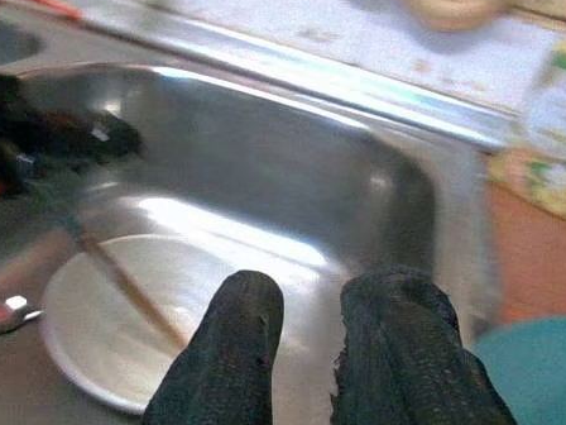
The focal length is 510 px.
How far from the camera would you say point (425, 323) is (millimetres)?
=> 78 millimetres
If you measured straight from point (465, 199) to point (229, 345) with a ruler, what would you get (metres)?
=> 0.329 metres
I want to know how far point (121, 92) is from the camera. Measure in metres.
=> 0.479 metres
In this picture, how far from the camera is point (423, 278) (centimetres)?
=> 9.7 centimetres
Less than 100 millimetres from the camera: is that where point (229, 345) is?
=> Yes
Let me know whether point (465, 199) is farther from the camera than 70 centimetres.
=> No
